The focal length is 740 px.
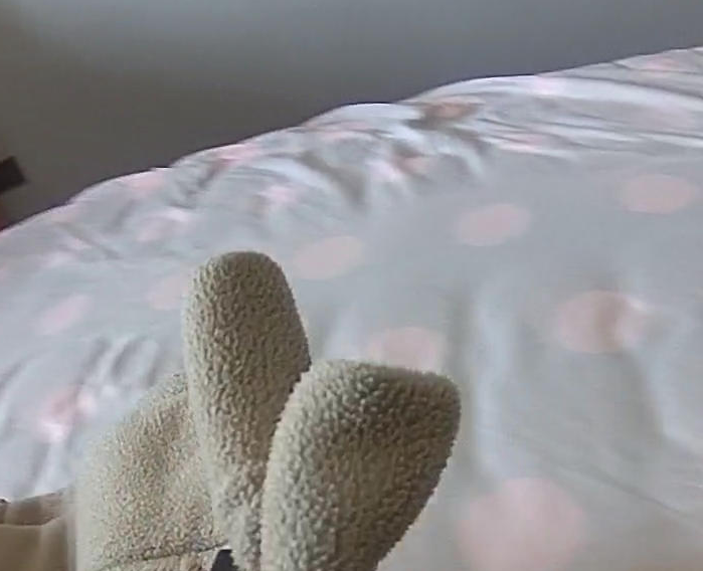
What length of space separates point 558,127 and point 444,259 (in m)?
0.257

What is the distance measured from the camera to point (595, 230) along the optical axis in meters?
0.596

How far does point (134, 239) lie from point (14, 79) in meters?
1.241

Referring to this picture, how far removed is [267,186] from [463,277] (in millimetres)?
350

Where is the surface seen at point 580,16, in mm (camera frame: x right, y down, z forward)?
(513, -611, 1566)

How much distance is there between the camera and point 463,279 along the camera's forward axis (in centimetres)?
59.5

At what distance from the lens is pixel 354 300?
61.6cm

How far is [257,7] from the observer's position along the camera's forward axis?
5.477ft

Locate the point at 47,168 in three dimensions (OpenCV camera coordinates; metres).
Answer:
(-0.831, -0.344, 1.963)

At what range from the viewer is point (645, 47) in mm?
1576

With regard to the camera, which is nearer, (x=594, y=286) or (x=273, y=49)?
(x=594, y=286)

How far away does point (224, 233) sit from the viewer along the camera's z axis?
2.619 feet

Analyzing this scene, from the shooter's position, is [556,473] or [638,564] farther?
[556,473]

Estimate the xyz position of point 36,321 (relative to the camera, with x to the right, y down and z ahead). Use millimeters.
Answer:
(-346, 33, 783)

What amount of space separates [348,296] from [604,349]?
0.225 m

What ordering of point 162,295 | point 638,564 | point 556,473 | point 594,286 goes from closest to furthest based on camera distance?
point 638,564
point 556,473
point 594,286
point 162,295

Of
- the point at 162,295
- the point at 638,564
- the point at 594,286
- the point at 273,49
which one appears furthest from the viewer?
the point at 273,49

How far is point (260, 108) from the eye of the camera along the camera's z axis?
1.804 m

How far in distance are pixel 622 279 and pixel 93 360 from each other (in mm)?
461

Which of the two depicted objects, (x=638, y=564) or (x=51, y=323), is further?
(x=51, y=323)

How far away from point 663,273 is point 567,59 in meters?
1.244

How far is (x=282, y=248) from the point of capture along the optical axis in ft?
2.389

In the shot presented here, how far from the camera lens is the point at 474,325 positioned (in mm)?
545
